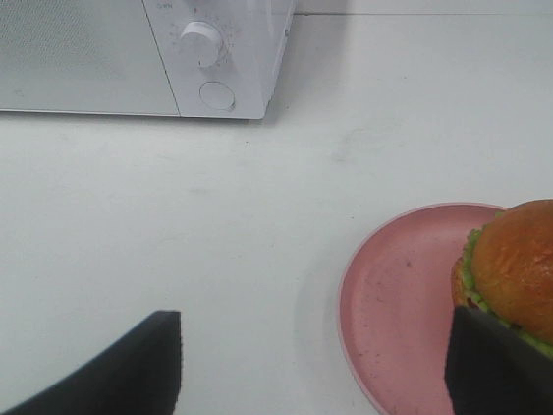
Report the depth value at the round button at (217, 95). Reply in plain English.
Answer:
The distance from the camera to the round button at (217, 95) is 506 mm.
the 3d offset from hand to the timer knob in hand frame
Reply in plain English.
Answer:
Expressed in the hand's own frame, the displacement to the timer knob is 93 mm left, 63 mm up and 368 mm forward.
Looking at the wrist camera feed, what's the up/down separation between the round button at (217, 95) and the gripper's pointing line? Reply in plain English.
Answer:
Seen from the wrist camera, the round button at (217, 95) sits off the gripper axis vertically, at 8 mm up.
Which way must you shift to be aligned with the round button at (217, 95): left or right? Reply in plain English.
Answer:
With the gripper as reference, the round button at (217, 95) sits to the left.
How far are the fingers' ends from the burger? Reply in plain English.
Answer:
Straight-line range from the fingertips to the burger: 218 mm.
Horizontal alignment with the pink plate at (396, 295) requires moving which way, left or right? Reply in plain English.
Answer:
For alignment with the pink plate, the direction of travel is right.
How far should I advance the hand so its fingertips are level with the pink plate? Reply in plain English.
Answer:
The gripper's remaining advance to be level with the pink plate is 244 mm.
